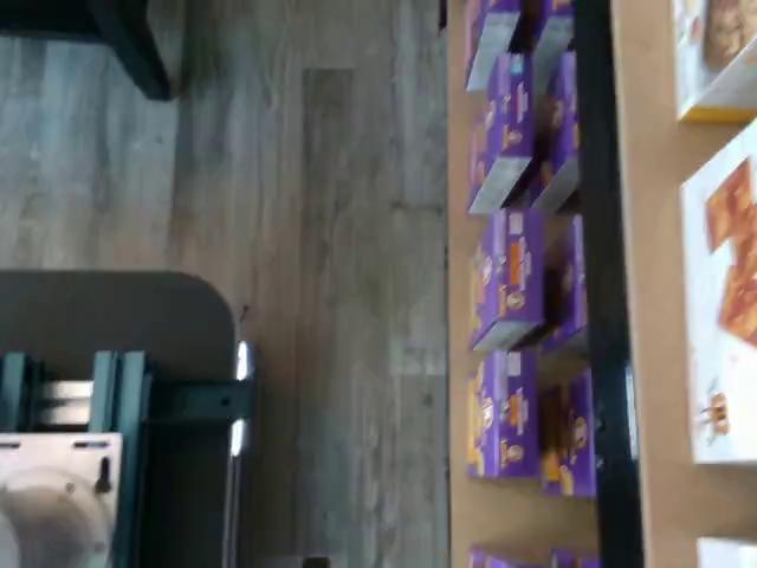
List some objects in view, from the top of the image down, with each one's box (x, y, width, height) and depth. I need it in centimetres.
- black furniture leg: [89, 0, 83, 101]; 94.8 cm
- purple box: [533, 0, 41, 96]; 90.7 cm
- purple box: [465, 0, 65, 91]; 93.1 cm
- white food box: [673, 0, 84, 123]; 33.8 cm
- purple box: [530, 52, 50, 161]; 92.2 cm
- purple box: [468, 53, 67, 161]; 86.3 cm
- white food box: [681, 122, 76, 342]; 32.3 cm
- purple box: [471, 209, 73, 141]; 82.4 cm
- purple box: [541, 215, 47, 140]; 86.1 cm
- purple box: [468, 350, 71, 128]; 77.8 cm
- dark green metal frame: [0, 351, 254, 217]; 64.3 cm
- purple box: [539, 372, 57, 125]; 85.8 cm

